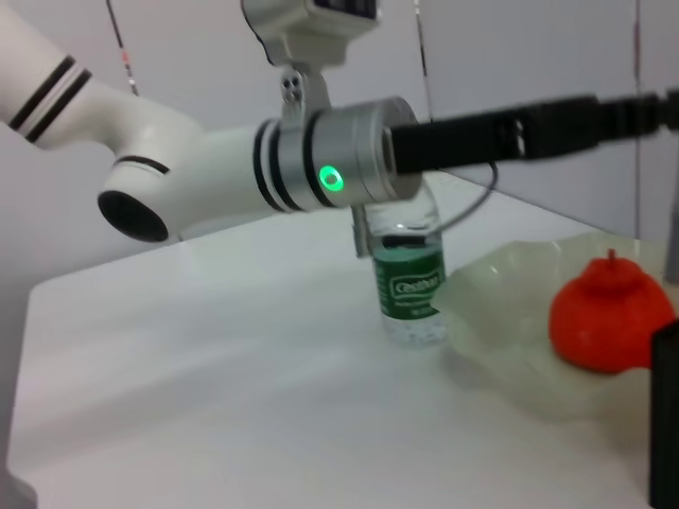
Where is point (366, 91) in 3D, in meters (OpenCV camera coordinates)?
(0.028, -0.237, 0.929)

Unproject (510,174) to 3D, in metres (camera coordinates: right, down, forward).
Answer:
(0.211, -0.105, 0.828)

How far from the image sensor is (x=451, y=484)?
392 mm

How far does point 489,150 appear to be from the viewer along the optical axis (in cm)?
33.7

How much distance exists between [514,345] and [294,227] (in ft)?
1.395

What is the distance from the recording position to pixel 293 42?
37.3 cm

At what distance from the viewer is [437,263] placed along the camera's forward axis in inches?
20.35

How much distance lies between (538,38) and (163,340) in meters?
0.501

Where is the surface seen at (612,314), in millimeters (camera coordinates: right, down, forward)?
(185, 41, 452)

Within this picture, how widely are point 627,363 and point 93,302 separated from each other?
569 mm

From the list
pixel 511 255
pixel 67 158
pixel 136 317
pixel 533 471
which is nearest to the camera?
pixel 533 471

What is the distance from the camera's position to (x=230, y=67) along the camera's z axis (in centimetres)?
85.0

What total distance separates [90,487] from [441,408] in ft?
0.819

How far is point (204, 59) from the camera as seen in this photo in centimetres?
83.6

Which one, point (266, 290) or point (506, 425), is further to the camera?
point (266, 290)

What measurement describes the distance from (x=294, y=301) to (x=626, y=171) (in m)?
0.354

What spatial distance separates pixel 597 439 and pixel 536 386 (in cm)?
4.9

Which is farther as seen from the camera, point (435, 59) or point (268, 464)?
point (435, 59)

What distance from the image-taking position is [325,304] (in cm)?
64.2

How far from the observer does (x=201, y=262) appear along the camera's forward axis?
80.5cm

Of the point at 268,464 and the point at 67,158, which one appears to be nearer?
the point at 268,464

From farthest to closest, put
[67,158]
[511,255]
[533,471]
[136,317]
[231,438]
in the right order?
1. [67,158]
2. [136,317]
3. [511,255]
4. [231,438]
5. [533,471]

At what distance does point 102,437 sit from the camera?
1.633 ft
